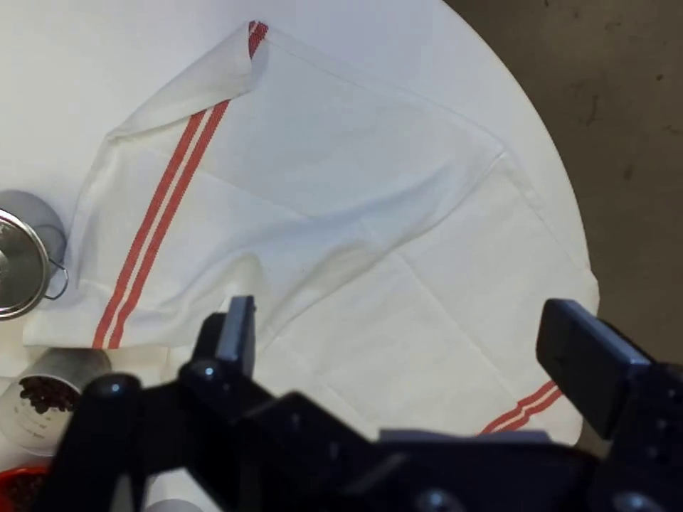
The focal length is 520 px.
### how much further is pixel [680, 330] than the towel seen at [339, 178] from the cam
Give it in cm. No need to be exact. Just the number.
100

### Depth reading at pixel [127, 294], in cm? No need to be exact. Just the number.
49

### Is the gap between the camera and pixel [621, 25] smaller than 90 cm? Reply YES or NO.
NO

